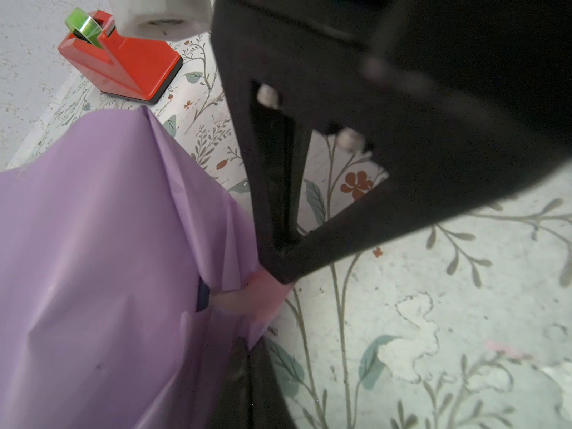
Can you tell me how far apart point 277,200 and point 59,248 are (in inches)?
2.79

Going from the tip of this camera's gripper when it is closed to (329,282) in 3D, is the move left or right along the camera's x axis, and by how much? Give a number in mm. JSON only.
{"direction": "right", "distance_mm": 33}

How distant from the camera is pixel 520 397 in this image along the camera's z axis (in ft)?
0.279

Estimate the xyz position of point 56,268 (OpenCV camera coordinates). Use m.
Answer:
(-0.069, 0.015, 0.063)

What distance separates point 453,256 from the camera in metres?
0.105

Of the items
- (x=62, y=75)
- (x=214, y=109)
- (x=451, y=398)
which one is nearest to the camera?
(x=451, y=398)

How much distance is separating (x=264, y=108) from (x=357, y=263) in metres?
0.080

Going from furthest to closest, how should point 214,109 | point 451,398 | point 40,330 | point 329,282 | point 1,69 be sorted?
point 1,69 > point 214,109 > point 329,282 > point 451,398 > point 40,330

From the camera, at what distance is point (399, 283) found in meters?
0.107

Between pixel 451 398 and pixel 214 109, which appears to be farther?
pixel 214 109

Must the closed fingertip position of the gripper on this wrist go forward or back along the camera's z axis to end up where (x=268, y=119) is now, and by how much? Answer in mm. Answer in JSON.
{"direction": "back", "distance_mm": 28}

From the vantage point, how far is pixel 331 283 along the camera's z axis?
115mm

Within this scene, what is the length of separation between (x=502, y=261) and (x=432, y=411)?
0.055m

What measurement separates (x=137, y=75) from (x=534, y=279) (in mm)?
305

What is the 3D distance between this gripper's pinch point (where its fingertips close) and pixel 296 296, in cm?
3.3

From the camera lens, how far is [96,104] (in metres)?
0.313

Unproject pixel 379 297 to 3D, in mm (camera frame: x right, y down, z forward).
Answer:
(38, 33, 107)

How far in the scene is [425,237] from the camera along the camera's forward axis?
110 millimetres

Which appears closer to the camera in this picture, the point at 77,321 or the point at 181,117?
the point at 77,321

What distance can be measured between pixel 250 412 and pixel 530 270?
0.103m

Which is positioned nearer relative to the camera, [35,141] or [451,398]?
[451,398]

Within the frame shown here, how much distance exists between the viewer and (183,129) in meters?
0.207

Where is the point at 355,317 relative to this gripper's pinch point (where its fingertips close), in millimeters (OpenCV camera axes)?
(43, -9, 13)

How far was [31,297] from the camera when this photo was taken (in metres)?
0.062

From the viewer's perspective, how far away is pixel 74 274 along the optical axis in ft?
0.212

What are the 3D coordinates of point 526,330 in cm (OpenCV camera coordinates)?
(7.7, 3.5, 9.1)

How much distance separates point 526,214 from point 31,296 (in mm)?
171
